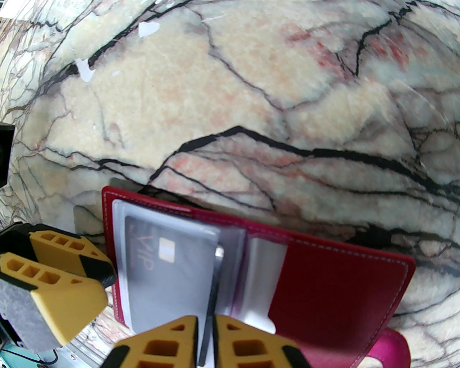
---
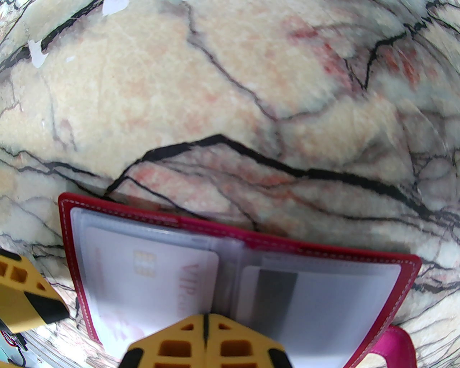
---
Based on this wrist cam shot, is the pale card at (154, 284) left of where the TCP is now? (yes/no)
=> yes
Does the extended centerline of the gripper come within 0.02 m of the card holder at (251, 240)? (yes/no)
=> no
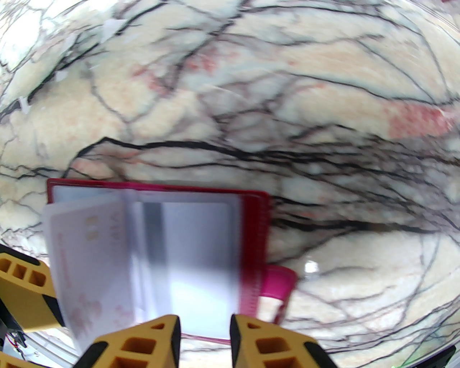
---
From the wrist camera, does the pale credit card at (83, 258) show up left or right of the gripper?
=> left
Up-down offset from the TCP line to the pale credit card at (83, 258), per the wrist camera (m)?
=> up 0.009 m
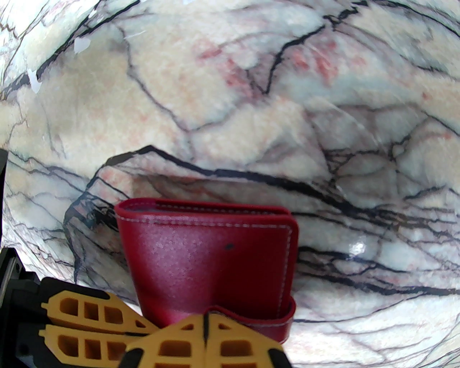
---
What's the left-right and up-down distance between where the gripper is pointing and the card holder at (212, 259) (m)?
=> left 0.001 m and up 0.022 m
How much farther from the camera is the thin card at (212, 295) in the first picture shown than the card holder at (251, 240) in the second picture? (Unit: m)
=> 0.022 m
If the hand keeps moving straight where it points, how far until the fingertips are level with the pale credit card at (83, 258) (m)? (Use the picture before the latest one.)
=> 0.015 m
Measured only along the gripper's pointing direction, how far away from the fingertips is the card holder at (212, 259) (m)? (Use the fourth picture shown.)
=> 0.007 m
